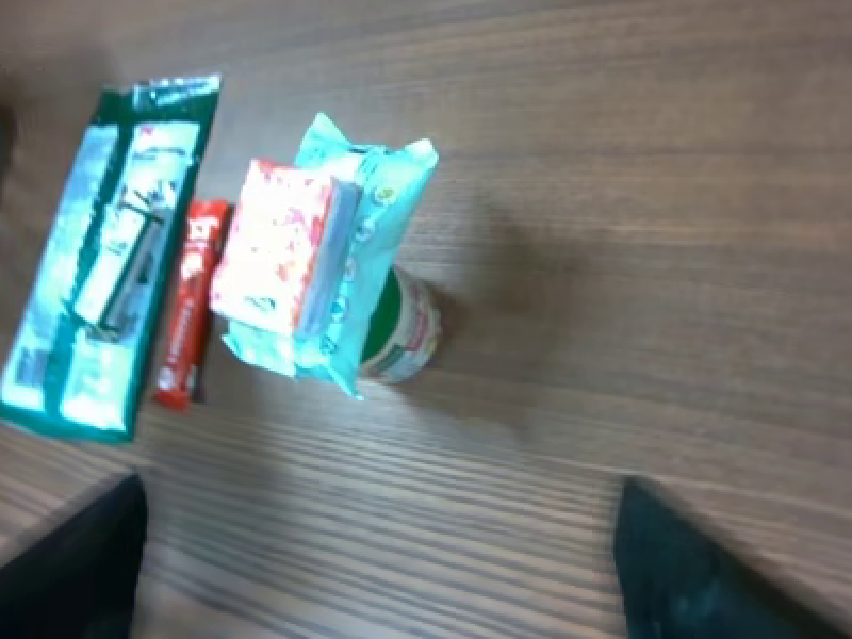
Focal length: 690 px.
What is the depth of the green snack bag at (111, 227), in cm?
55.8
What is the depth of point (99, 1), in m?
0.668
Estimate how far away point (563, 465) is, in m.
0.356
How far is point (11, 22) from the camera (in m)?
0.732
